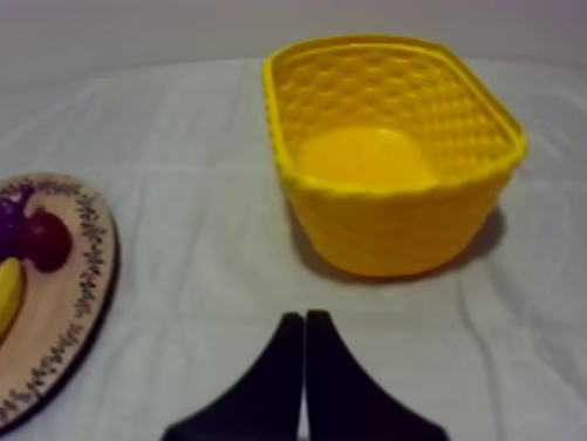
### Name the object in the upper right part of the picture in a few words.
An empty yellow basket

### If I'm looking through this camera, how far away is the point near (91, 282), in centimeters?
35.6 centimeters

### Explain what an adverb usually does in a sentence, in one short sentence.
An adverb usually modifies a verb, an adjective or another adverb.

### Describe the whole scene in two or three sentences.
A yellow basket with a woven-look pattern sits empty on a surface covered with a pale cloth. At the left edge, partly out of view, is a round tan plate with a dark decorated rim holding purple, red and yellow fruit-like items. Dark gripper fingers reach in from the bottom.

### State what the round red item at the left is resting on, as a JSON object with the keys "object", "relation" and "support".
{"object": "round red item", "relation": "on", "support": "round tan plate with a patterned rim"}

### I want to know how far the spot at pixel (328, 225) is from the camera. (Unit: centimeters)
30.1 centimeters

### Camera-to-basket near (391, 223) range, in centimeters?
28.6 centimeters

